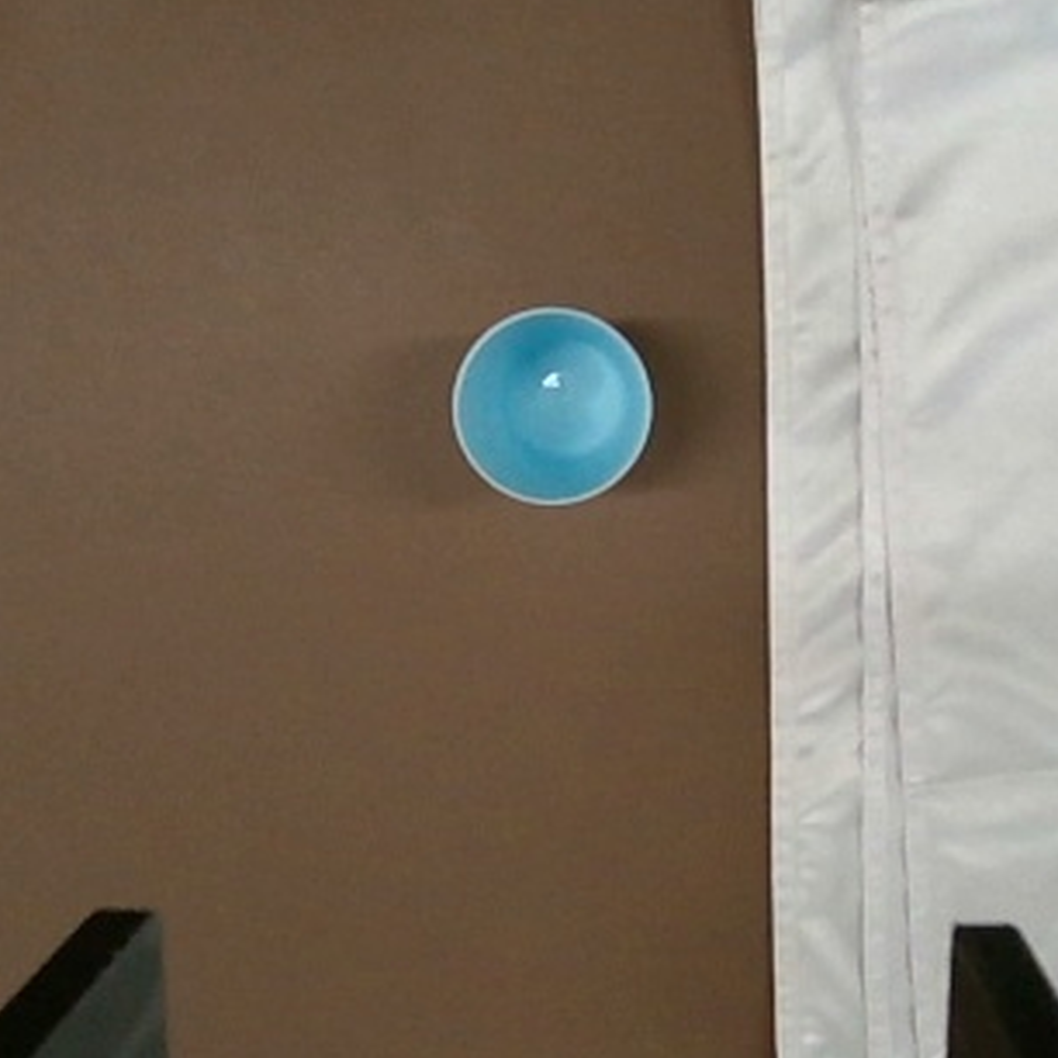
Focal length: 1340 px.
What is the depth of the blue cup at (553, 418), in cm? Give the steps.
Physical span ≈ 8.3 cm
Edge pixels: (553, 309), (553, 503)
Span in pixels = 503 − 309 = 194 px
Distance from the camera = focal length × physical span ÷ span in pixels = 1340 × 8.3 ÷ 194 = 57.3 cm
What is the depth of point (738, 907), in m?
0.623
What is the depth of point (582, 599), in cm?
61.2
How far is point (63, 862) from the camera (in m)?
0.624
